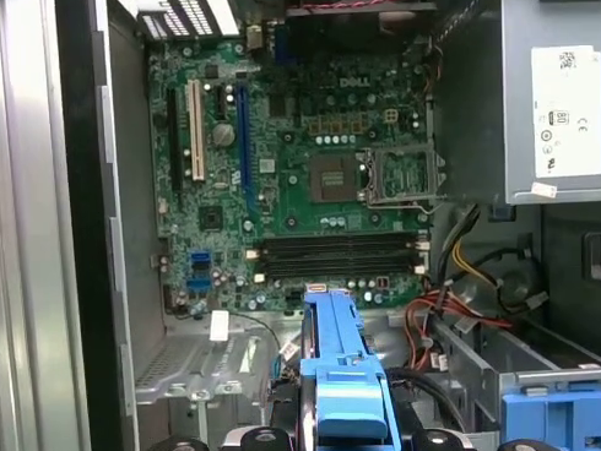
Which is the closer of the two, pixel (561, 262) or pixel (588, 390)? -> pixel (588, 390)
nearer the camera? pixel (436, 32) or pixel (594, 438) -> pixel (594, 438)
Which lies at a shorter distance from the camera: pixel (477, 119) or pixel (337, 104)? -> pixel (477, 119)
